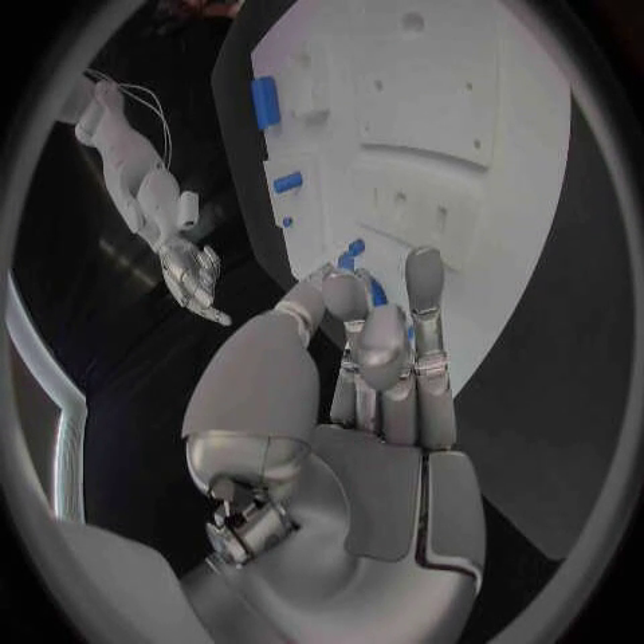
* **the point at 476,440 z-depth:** 17.5 centimeters.
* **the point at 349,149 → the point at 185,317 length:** 131.9 centimeters.
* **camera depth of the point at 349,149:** 14.4 centimeters.
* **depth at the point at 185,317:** 103.3 centimeters.
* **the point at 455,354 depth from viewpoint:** 15.9 centimeters.
